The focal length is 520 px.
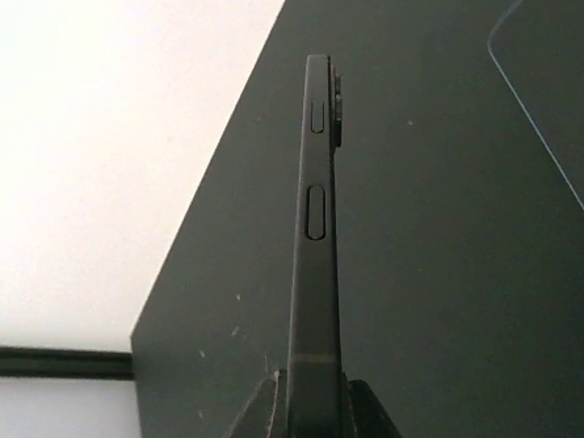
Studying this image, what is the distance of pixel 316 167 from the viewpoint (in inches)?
4.72

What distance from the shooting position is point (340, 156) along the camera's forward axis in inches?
14.41

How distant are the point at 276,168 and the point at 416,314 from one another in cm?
21.1

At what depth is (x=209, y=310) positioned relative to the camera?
51.0 cm

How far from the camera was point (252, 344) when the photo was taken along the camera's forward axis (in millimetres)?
423

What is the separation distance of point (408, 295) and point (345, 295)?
0.056m

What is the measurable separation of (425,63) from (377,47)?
2.18 inches

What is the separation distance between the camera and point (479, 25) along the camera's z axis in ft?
0.913

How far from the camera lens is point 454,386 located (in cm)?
24.7

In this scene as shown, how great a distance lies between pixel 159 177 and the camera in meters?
0.577

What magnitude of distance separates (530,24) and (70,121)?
0.424 m

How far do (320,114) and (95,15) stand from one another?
1.285 feet

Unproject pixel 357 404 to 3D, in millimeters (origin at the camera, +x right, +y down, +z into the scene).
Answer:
(10, 28, 77)

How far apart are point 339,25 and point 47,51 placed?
26.0cm

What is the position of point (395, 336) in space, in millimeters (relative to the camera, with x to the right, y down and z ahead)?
(58, 66, 287)

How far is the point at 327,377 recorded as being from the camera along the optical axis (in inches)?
3.15

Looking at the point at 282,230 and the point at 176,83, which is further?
the point at 176,83

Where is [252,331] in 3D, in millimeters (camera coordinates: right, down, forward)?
(-32, 93, 427)

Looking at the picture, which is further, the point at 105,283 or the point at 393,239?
the point at 105,283

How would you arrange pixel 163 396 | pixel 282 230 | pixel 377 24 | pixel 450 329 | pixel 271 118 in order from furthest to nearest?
pixel 163 396 > pixel 271 118 > pixel 282 230 > pixel 377 24 > pixel 450 329

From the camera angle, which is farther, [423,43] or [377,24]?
[377,24]

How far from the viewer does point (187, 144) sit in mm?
562

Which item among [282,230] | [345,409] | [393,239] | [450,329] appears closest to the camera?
[345,409]
